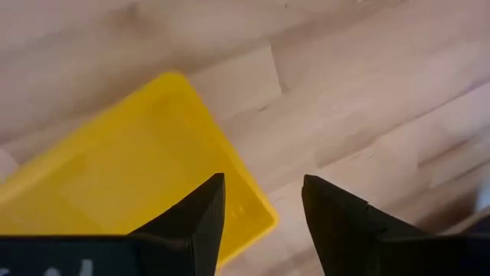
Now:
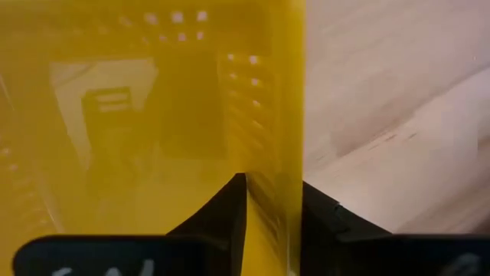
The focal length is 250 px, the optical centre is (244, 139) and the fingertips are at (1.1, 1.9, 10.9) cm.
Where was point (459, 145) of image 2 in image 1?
[405, 163]
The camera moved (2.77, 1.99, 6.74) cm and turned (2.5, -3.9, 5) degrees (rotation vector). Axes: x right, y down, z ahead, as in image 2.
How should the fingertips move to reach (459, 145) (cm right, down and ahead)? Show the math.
In image 1: (405, 163)
Lens distortion: small
Corrected for the turn = (405, 163) rotated by (-2.5, 3.9, -5) degrees = (433, 160)
Disparity in x = 433 - 459 = -26 px
Pixels from centre = 433 - 244 = 189 px
Depth = (focal length * move right - pixels from centre * move ahead) / disparity = (250 * 2.77 - 189 * 6.74) / (-26) = (692.5 - 1273.86) / (-26) = -581.36 / (-26) = 22.4 cm
Right of the camera ~ 19.7 cm
Down from the camera ~ 0.6 cm
Offset = (right, down, depth) - fingertips = (19.7, 0.6, 22.4) - (1.1, 1.9, 10.9) = (18.6, -1.3, 11.5) cm
Between the fingers? no
